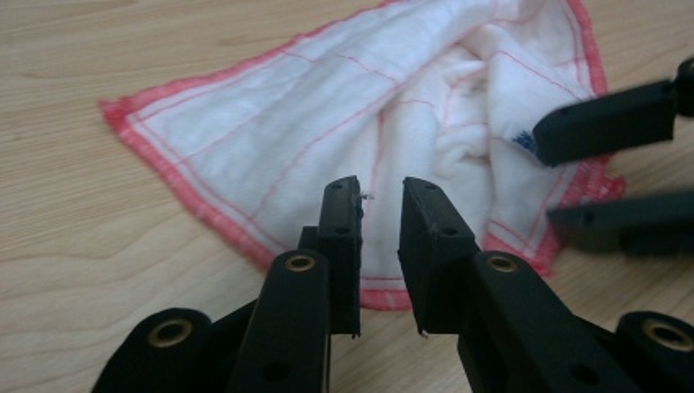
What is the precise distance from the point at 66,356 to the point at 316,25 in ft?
0.658

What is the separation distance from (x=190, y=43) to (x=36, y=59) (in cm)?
7.3

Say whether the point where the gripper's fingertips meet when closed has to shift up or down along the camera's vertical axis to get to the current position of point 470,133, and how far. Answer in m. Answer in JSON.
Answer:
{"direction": "up", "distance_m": 0.031}

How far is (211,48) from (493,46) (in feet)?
0.493

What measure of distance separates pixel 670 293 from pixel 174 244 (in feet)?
0.650

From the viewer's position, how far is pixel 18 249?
127 millimetres

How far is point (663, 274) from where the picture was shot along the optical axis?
0.148 m

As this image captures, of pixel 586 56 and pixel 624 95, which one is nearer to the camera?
pixel 624 95

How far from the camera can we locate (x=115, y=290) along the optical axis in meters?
0.123

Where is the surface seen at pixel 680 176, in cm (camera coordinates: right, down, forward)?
(16.9, -1.1, 17.9)

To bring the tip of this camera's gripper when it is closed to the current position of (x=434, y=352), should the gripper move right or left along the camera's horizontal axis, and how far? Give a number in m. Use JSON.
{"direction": "right", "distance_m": 0.020}

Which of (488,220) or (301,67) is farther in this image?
(301,67)

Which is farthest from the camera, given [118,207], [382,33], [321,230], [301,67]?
[301,67]

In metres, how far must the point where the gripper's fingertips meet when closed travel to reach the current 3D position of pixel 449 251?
0.041

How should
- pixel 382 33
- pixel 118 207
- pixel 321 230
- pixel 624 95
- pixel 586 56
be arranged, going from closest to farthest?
pixel 321 230 < pixel 624 95 < pixel 118 207 < pixel 382 33 < pixel 586 56

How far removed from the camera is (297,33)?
210 millimetres

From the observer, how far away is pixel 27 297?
0.389 ft

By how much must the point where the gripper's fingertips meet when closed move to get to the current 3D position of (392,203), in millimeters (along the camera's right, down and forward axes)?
(8, 1, 34)

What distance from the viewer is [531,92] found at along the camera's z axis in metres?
0.163

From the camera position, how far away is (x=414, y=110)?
160 millimetres

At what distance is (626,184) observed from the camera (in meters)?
0.173

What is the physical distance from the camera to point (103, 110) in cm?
16.4

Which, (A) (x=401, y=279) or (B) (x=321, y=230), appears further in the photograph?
(A) (x=401, y=279)

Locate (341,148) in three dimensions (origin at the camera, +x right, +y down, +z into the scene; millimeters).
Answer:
(-2, -19, 140)

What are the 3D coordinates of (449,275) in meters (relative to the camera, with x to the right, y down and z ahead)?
(0.021, 0.017, 0.075)

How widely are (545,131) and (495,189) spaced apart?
0.103ft

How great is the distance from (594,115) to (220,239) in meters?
0.141
